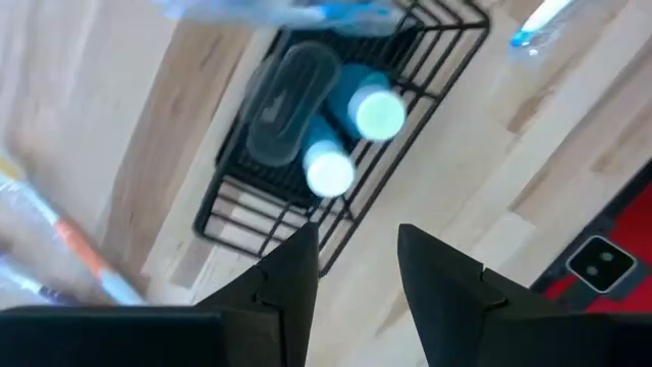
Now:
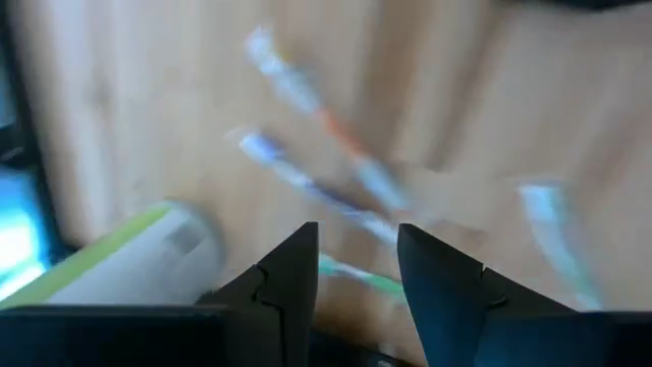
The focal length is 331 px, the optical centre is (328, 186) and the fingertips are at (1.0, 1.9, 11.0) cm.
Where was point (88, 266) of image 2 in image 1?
out of view
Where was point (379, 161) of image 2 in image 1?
[120, 274]
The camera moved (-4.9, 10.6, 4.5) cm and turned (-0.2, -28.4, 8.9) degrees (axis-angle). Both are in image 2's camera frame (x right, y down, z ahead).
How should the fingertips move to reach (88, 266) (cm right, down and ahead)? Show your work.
Match in image 1: out of view, so can't triangulate
Depth ≈ 25.6 cm
Right of the camera ≈ -18.8 cm
Down from the camera ≈ 6.3 cm
From the fingertips = (right, down, depth) − fingertips = (-18.8, 6.3, 25.6) − (1.0, 1.9, 11.0) = (-19.8, 4.4, 14.6) cm
Would closing now pinch that exact spot? no
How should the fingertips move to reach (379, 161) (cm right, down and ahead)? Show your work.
Match in image 1: (120, 274)
Lens distortion: small
With the camera's turn undone = (120, 274) rotated by (0.2, 28.4, -8.9) degrees = (319, 275)
Parallax in y = 275 − 161 = 114 px
Pixels from centre = 275 − 186 = 89 px
Depth = (focal length × move down − pixels from centre × move ahead) / parallax = (331 × 10.6 − 89 × 4.5) / 114 = (3508.6 − 400.5) / 114 = 3108.1 / 114 = 27.3 cm
Right of the camera = (x − centre x) × depth / focal length = (379 − 328) × 27.3 / 331 = 4.2 cm
Down from the camera = (y − centre y) × depth / focal length = (161 − 186) × 27.3 / 331 = -2.1 cm
From the fingertips = (right, down, depth) − fingertips = (4.2, -2.1, 27.3) − (1.0, 1.9, 11.0) = (3.2, -4.0, 16.3) cm
Would closing now pinch that exact spot? no
